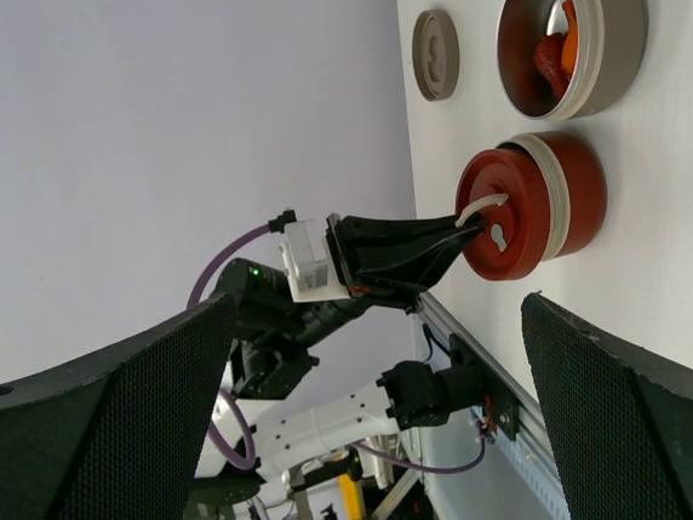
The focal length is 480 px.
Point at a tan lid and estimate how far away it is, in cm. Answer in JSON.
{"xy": [434, 38], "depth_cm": 62.7}
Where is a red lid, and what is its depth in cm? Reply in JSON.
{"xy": [507, 171], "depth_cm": 38.7}
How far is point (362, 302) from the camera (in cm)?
39.6
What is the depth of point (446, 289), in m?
0.798
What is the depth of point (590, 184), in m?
0.378
